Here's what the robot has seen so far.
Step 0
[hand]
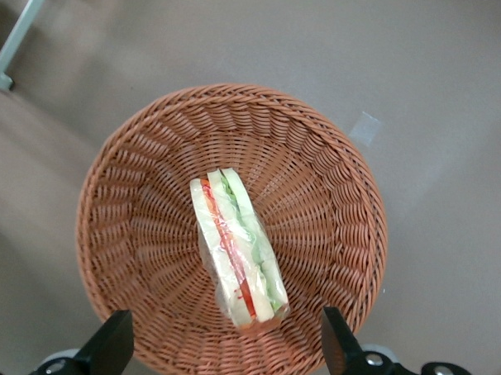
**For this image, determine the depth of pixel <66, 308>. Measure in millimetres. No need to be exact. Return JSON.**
{"result_mm": 370}

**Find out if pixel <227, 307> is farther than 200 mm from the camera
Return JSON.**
{"result": true}

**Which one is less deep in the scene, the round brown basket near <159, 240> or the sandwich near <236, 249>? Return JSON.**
{"result": "sandwich"}

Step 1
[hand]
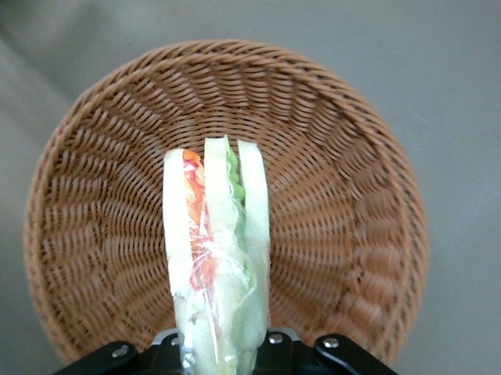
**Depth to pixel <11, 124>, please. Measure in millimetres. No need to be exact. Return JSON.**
{"result_mm": 302}

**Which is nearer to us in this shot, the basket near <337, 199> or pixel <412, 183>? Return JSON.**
{"result": "pixel <412, 183>"}

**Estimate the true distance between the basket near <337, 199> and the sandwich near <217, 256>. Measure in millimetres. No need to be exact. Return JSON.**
{"result_mm": 159}

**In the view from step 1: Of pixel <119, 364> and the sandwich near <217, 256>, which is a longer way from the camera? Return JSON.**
{"result": "sandwich near <217, 256>"}

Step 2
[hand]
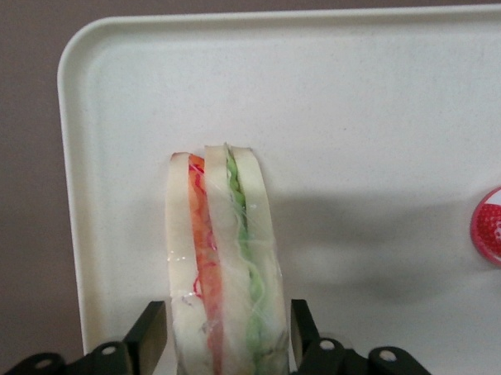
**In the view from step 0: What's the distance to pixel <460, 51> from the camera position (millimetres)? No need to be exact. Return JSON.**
{"result_mm": 330}

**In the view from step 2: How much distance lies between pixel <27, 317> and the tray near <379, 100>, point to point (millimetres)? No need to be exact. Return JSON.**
{"result_mm": 252}

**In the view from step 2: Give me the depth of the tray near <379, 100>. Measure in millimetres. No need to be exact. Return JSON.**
{"result_mm": 180}

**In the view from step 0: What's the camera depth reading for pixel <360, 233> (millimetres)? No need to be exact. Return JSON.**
{"result_mm": 302}

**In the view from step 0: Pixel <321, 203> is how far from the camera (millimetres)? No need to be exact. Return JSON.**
{"result_mm": 334}

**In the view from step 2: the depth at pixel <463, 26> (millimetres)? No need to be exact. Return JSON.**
{"result_mm": 175}

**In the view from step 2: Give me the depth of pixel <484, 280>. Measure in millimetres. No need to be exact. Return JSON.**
{"result_mm": 191}

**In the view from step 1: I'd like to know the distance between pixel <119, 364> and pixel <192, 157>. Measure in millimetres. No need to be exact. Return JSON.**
{"result_mm": 95}

